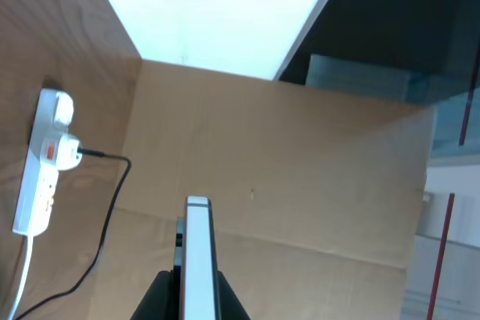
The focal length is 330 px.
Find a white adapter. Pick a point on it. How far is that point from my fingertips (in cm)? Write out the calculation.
Where the fingertips would meet: at (188, 288), depth ≈ 9.5 cm
White adapter: at (54, 155), depth ≈ 42.3 cm
Forward = object depth - fingertip depth = 42.3 - 9.5 = 32.8 cm
Right of the fingertips ≈ -17.8 cm
Down from the fingertips ≈ -5.5 cm
Straight-line distance = √(forward² + right² + down²) = √(32.8² + (-17.8)² + (-5.5)²) = 37.7 cm
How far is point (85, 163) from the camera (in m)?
0.651
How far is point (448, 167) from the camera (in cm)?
177.1
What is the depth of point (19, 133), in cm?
41.8
